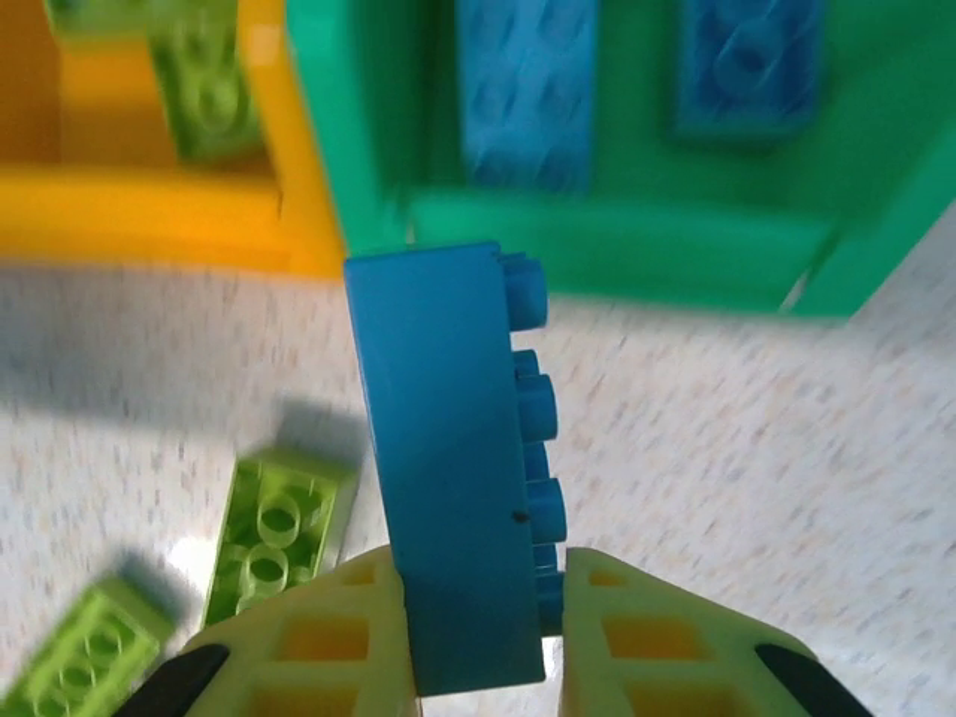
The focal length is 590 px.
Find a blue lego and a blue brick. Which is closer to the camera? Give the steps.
Blue lego: at (463, 414), depth ~ 7.7 cm
Blue brick: at (752, 53), depth ~ 14.0 cm
Comparison: 7.7 < 14.0
Answer: blue lego
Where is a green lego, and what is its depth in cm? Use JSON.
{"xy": [81, 675], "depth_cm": 19.6}
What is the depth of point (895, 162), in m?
0.107
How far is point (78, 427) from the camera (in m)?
0.198
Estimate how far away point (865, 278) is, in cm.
12.5
